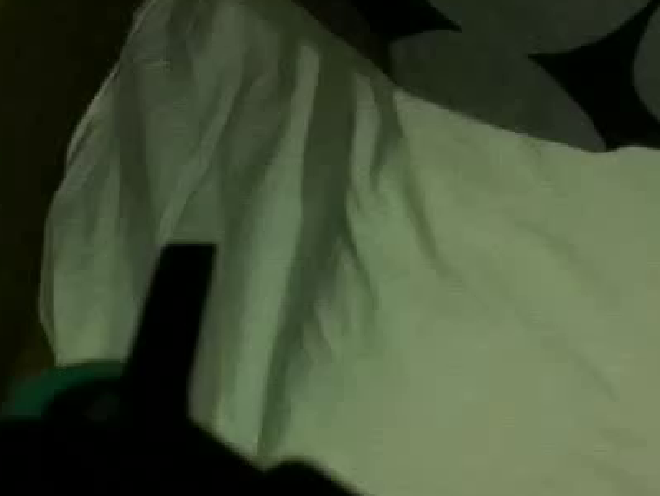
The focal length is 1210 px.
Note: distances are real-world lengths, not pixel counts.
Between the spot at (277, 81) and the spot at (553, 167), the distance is 11.9 centimetres.
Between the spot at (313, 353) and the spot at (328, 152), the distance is 8.3 centimetres.
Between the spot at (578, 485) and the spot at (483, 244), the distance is 12.0 centimetres.
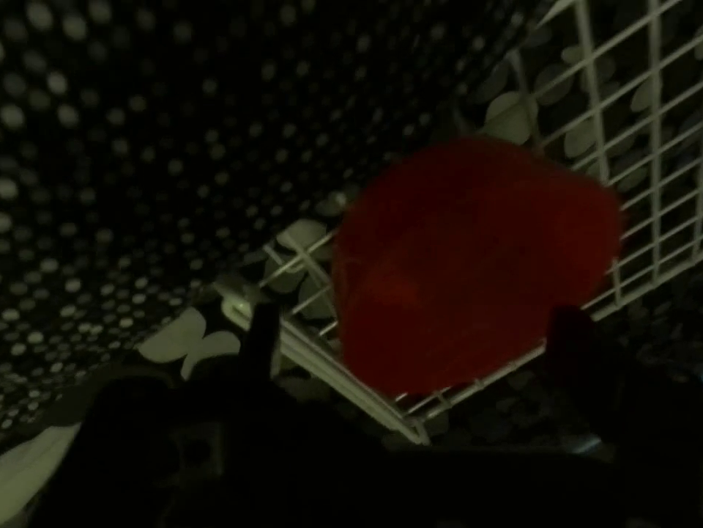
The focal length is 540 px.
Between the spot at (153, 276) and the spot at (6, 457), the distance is 18.9 centimetres.
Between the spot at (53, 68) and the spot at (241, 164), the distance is 5.8 centimetres.
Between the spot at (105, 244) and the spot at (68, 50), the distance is 5.9 centimetres.
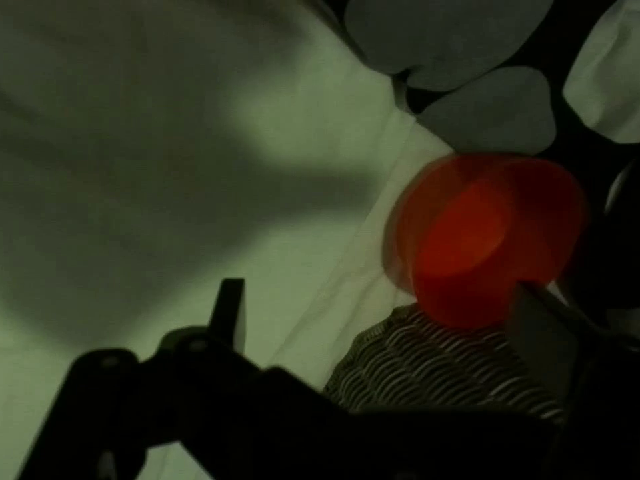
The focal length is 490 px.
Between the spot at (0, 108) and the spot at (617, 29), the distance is 32.7 centimetres.
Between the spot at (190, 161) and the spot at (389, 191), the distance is 13.1 centimetres.
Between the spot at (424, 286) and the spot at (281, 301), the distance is 10.0 centimetres.
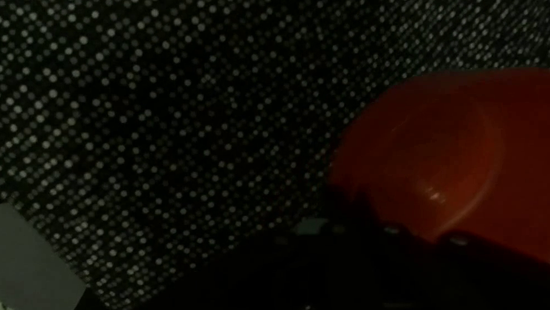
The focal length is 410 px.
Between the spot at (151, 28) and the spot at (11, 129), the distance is 11.6 centimetres.
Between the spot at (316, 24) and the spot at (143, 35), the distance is 12.3 centimetres.
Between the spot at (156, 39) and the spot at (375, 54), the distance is 16.4 centimetres.
